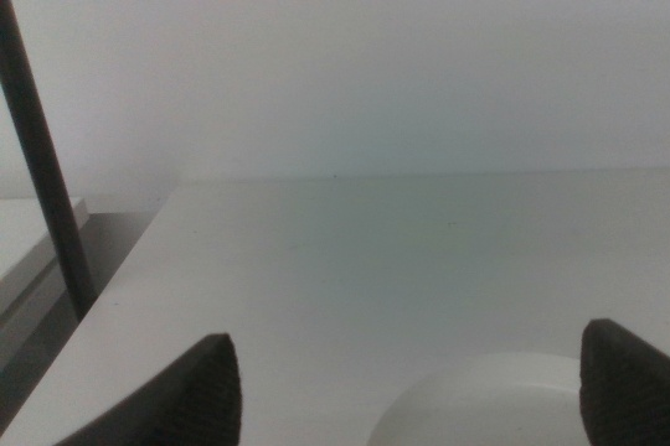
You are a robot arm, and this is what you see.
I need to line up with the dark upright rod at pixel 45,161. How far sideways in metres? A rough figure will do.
0.26 to the left

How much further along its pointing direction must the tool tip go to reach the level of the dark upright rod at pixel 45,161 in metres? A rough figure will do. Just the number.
0.31

